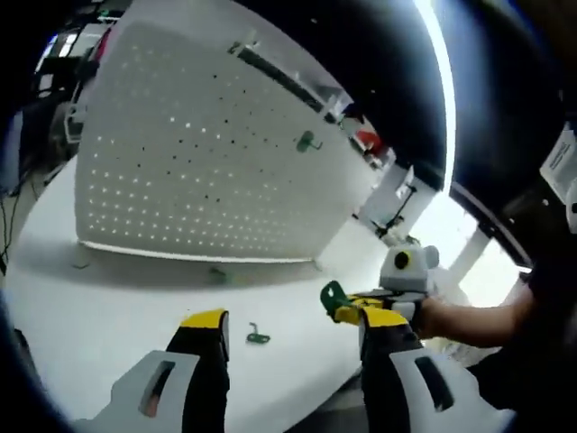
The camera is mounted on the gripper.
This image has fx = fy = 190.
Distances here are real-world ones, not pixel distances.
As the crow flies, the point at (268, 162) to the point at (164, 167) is 179 millimeters.
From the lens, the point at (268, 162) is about 331 millimeters away.
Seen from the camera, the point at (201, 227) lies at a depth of 337 millimeters.
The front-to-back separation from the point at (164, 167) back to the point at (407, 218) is 4427 millimeters.
